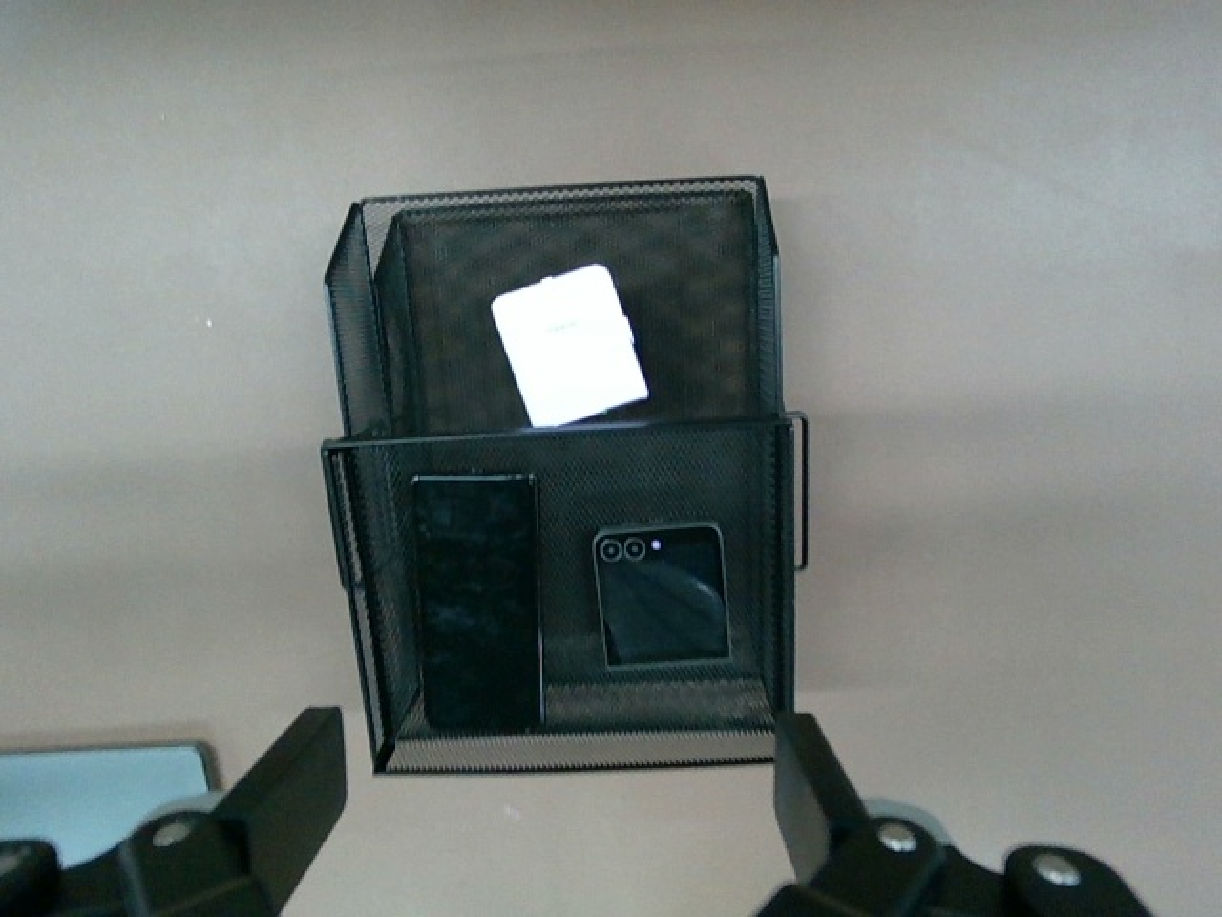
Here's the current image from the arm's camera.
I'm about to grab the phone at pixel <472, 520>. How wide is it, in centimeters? 7.0
